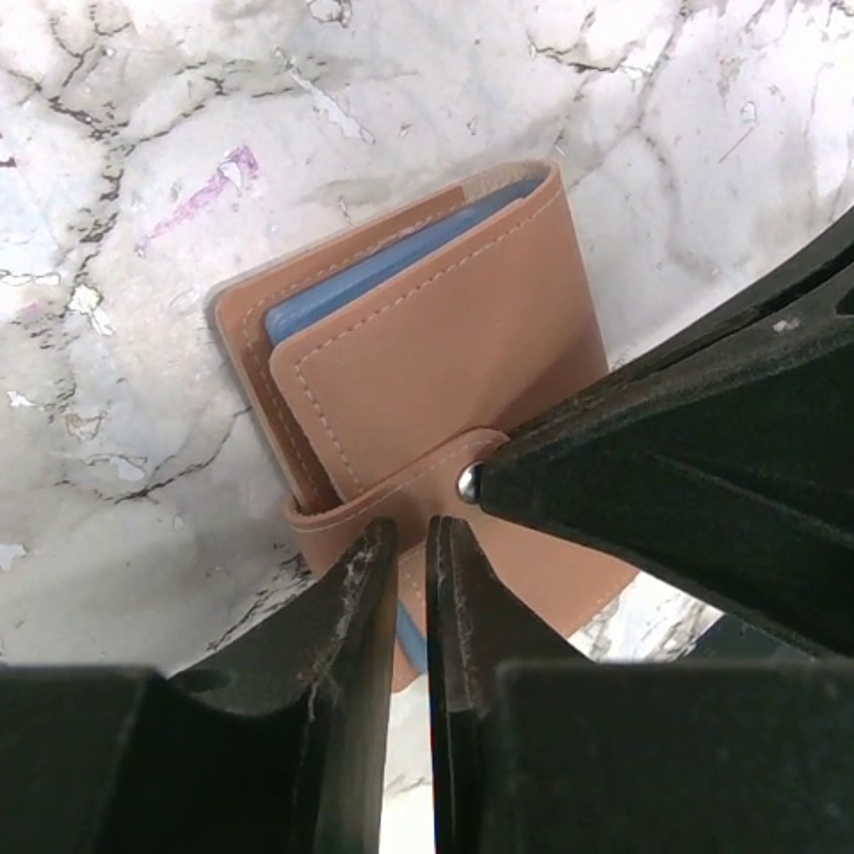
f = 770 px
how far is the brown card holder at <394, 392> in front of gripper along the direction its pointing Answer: 16 mm
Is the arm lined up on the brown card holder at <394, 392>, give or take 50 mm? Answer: Yep
